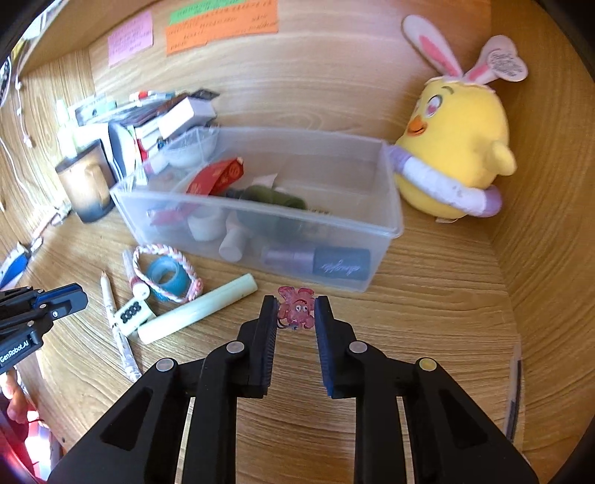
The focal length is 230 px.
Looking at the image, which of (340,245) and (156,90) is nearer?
(340,245)

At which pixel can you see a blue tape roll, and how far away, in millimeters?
[166,274], 195 millimeters

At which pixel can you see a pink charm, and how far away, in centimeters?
[296, 308], 12.4 centimeters

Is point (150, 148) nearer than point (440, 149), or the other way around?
point (440, 149)

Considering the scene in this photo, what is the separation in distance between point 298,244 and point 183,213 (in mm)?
94

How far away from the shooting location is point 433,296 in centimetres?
17.5

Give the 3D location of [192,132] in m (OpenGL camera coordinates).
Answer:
(-0.139, 0.157, -0.266)

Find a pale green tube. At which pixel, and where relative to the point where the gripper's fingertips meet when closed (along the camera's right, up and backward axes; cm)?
(197,309), offset (-7.4, -1.1, -3.2)

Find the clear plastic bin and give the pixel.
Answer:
(260, 209)

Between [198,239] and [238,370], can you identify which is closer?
[238,370]

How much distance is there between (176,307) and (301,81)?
0.334 m

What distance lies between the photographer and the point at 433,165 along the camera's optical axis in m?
0.181

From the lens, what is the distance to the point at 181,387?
0.061 metres

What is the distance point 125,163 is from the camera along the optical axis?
0.941ft

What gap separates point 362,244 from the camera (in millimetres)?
142

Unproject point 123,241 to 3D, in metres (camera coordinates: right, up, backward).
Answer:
(-0.215, 0.008, -0.234)

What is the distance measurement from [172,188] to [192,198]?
143mm

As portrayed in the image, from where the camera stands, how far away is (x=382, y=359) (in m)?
0.067

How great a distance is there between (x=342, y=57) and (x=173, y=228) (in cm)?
31.1

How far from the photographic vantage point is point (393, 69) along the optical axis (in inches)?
8.99

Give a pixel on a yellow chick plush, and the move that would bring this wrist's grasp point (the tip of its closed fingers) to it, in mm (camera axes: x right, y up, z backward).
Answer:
[454,149], offset (150, 128, -33)

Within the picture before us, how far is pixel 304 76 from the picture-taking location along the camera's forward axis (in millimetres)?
271
